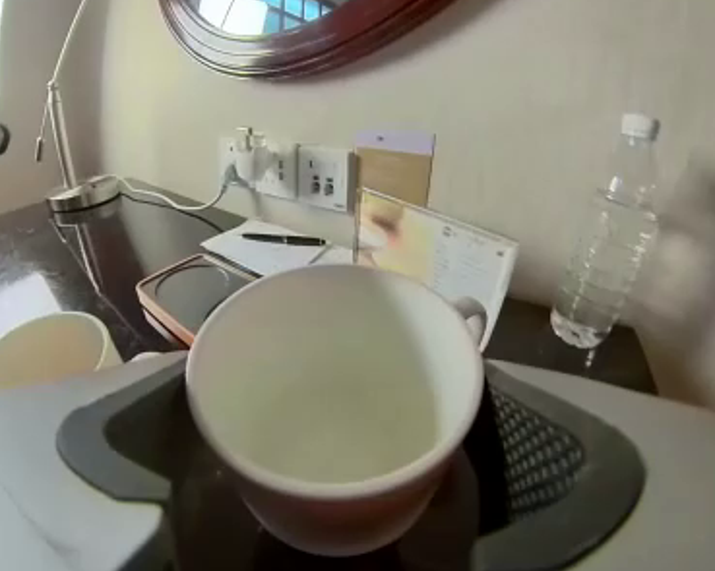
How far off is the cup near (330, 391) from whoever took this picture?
0.115 m

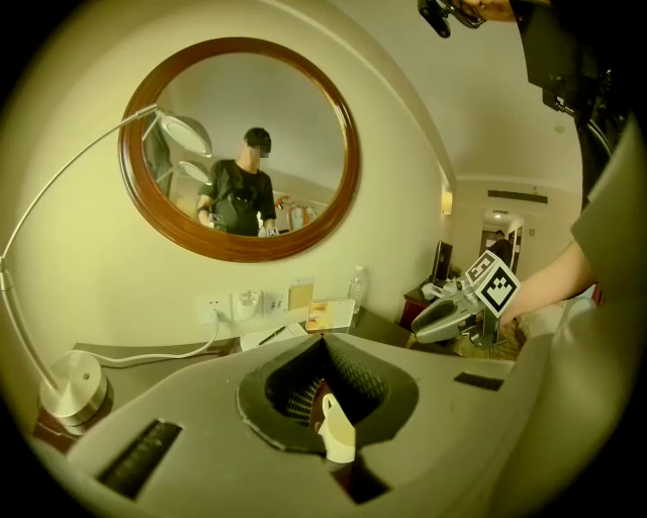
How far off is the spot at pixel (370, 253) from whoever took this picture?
0.767 m

